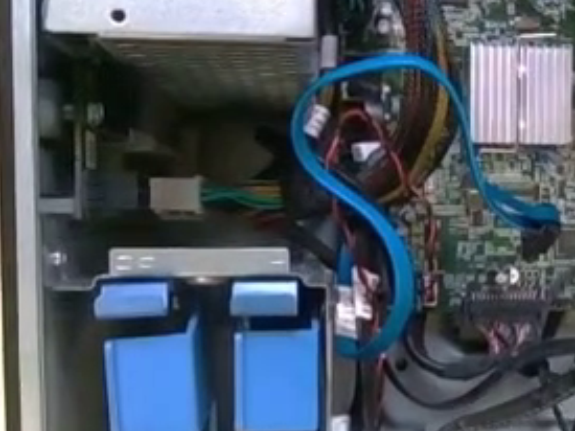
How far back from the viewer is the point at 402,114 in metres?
0.288

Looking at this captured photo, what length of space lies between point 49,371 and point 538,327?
20.8cm

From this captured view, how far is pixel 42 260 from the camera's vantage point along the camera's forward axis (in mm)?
210

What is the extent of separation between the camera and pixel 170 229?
275 mm

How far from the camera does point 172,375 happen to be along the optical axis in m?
0.211

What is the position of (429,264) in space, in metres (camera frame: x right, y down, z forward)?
(0.060, 0.021, 0.344)

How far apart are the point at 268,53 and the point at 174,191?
2.54 inches

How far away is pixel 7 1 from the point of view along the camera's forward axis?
0.654 ft

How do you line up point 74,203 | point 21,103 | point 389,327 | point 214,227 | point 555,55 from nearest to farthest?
1. point 21,103
2. point 74,203
3. point 389,327
4. point 214,227
5. point 555,55

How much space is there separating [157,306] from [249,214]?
8.9 cm

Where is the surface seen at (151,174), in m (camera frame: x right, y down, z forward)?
(-0.043, -0.013, 0.277)

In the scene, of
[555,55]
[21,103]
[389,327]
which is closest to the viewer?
[21,103]

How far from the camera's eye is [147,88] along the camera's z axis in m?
0.259

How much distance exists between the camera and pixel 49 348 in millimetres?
212

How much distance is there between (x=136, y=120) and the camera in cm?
25.0

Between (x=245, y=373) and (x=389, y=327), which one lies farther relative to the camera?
(x=389, y=327)

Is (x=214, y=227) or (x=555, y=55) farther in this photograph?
(x=555, y=55)

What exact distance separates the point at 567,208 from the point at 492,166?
0.124 ft

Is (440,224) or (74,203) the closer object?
(74,203)

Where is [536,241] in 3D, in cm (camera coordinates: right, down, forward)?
(10.5, 1.1, 34.0)

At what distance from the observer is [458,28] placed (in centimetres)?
34.4

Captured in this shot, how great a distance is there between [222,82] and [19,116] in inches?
3.26

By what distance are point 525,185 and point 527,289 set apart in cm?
4.5
